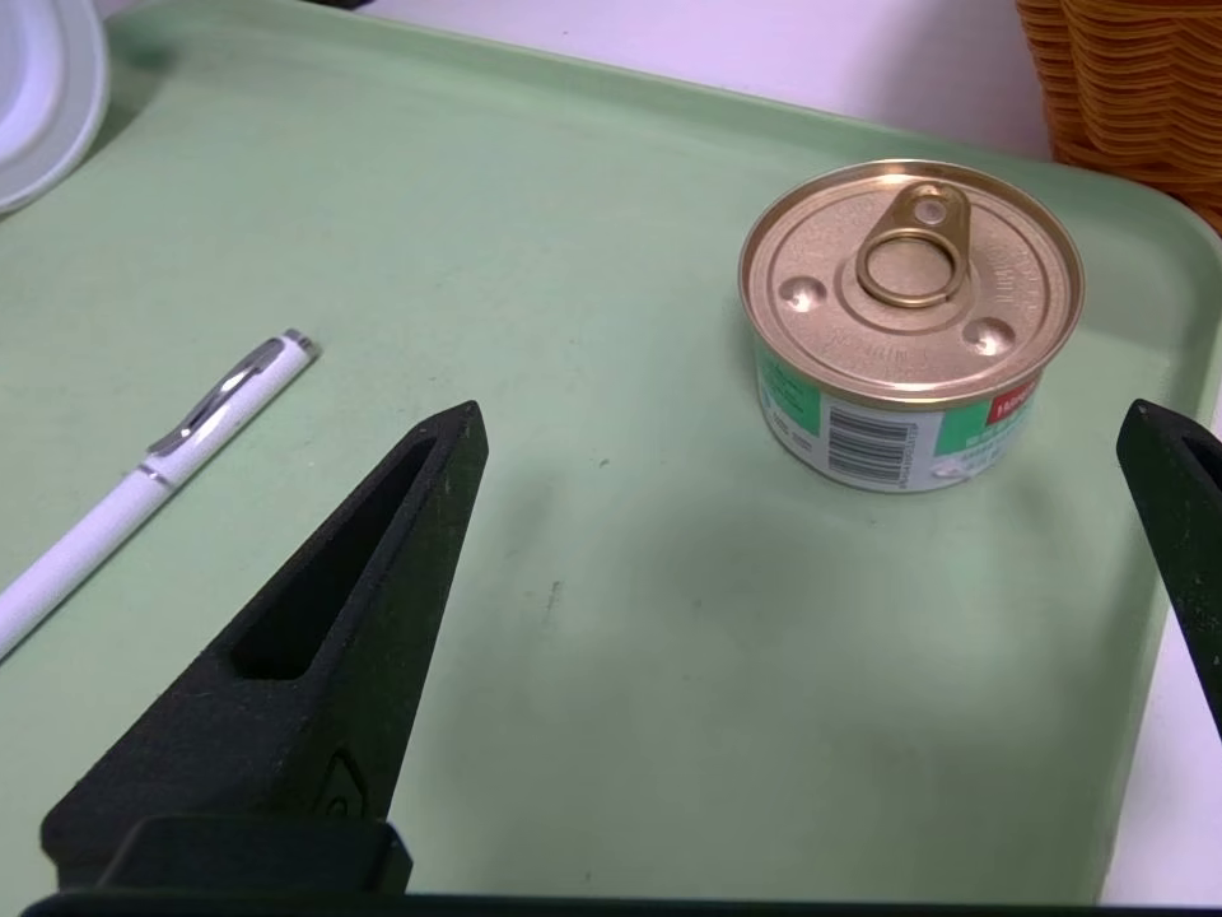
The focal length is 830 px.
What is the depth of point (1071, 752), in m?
0.15
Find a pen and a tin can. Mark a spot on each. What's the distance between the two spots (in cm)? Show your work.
Pen: at (266, 371), depth ≈ 20.6 cm
Tin can: at (910, 275), depth ≈ 16.5 cm
Difference across the image ≈ 15.2 cm
Depth difference = 20.6 - 16.5 = 4.1 cm
Distance = √(difference across the image² + depth difference²) = √(15.2² + 4.1²) = 15.7 cm
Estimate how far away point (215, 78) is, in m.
0.30
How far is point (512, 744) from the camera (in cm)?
15.9
